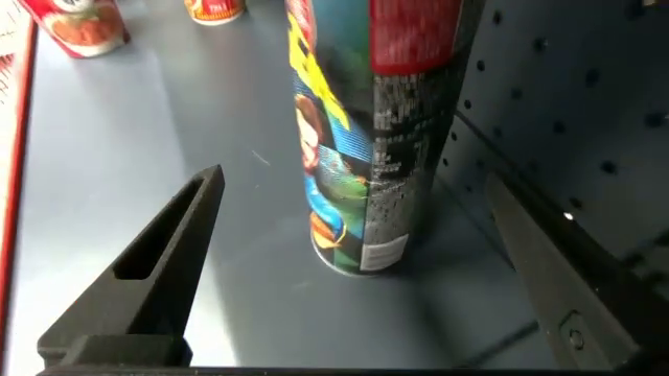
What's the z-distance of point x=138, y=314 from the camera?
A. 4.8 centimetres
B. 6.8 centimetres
B

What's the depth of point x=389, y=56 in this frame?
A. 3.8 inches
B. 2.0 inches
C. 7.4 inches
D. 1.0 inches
A

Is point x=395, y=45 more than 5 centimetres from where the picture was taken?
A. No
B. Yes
B

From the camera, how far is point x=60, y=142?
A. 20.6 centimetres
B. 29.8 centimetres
B

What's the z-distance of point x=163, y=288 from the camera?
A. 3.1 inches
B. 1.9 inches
A

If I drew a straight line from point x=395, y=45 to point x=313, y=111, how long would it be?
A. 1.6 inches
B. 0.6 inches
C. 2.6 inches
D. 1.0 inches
A

